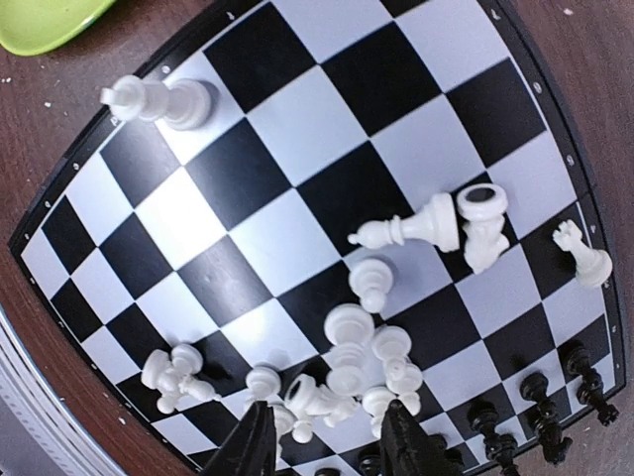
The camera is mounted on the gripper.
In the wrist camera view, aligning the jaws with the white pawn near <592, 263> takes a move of 0.107 meters to the right and 0.035 meters up.
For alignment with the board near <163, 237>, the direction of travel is left.
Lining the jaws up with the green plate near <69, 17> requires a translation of 0.131 meters to the left and 0.144 meters up.
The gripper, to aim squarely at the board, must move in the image up.
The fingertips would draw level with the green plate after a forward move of 0.084 meters.
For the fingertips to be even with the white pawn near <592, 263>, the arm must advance 0.029 meters.
